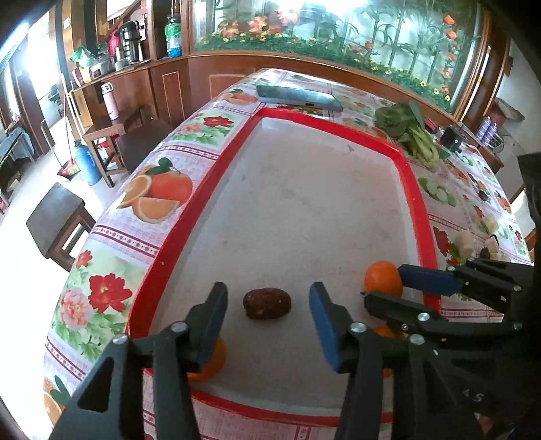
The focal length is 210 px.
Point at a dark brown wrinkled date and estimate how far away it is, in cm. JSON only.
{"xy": [267, 303], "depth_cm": 11.8}
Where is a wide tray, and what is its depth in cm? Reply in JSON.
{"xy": [307, 200], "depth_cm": 18.8}
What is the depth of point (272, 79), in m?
0.396
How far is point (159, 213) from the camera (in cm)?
16.1
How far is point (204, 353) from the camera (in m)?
0.071
